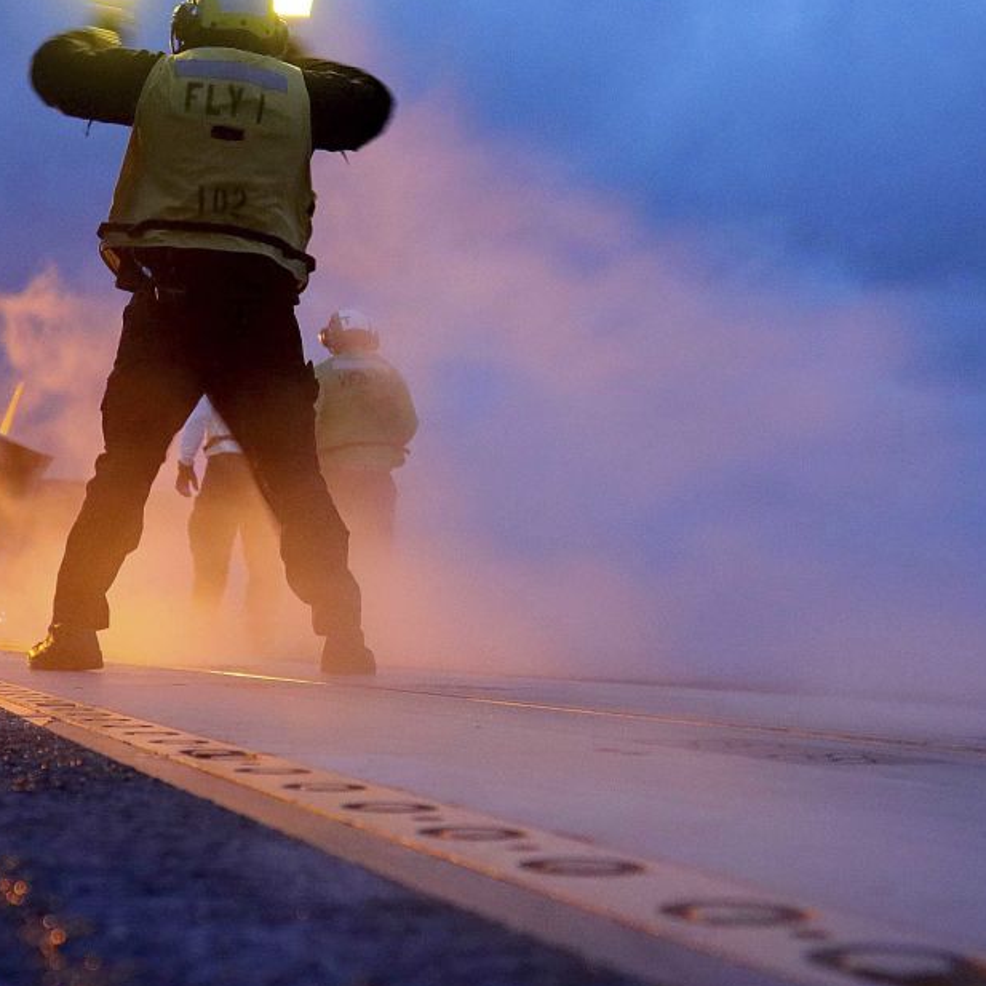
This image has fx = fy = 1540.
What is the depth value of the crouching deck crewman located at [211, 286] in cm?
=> 399 cm
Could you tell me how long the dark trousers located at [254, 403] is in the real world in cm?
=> 104 cm
